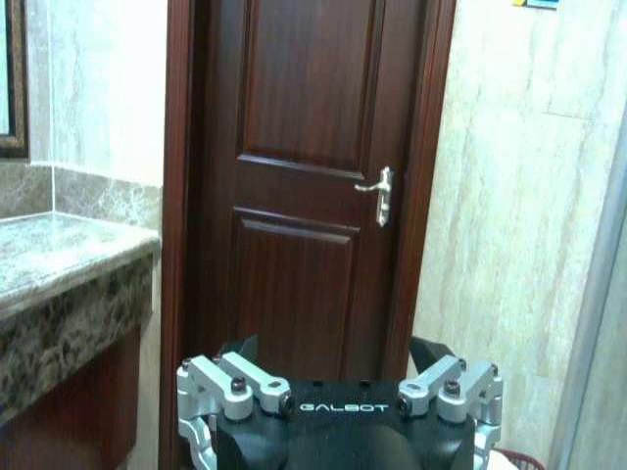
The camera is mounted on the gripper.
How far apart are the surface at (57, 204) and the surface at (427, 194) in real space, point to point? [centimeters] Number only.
122.0
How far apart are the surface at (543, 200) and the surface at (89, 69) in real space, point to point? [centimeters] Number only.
147.7
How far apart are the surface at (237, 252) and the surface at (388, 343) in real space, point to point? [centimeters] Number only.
57.5
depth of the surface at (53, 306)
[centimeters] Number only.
68.0
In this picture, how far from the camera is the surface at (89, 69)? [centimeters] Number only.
105.9
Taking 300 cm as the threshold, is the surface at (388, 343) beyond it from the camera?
no
